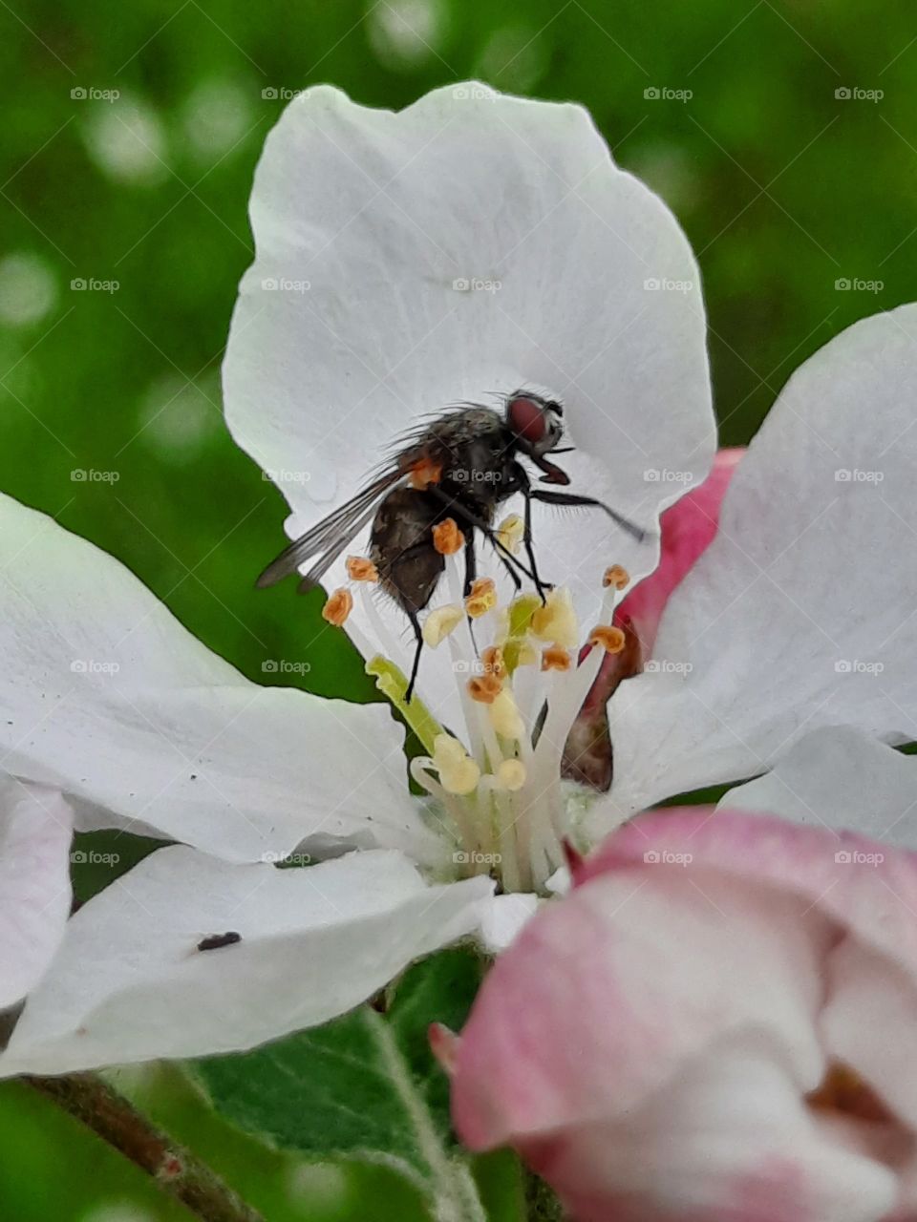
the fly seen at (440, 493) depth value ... 7 cm
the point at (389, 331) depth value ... 7 cm
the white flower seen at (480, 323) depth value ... 7 cm
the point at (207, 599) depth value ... 9 cm
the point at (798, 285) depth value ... 9 cm
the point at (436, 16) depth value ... 9 cm
